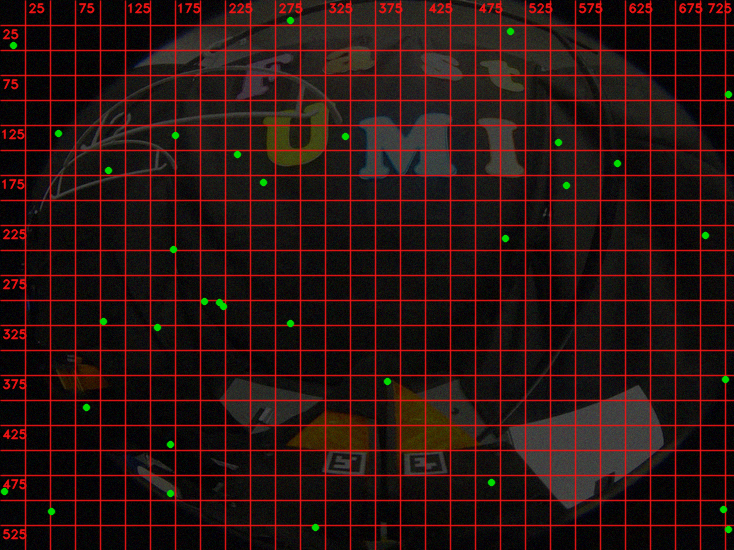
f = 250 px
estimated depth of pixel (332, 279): 105.7 cm
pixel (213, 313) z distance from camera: 116.4 cm
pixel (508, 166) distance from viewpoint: 76.6 cm
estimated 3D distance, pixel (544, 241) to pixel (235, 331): 158.6 cm
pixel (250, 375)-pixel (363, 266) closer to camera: Pixel (363, 266)
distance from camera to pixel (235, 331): 121.2 cm
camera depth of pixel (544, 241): 76.8 cm
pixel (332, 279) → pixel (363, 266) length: 15.2 cm
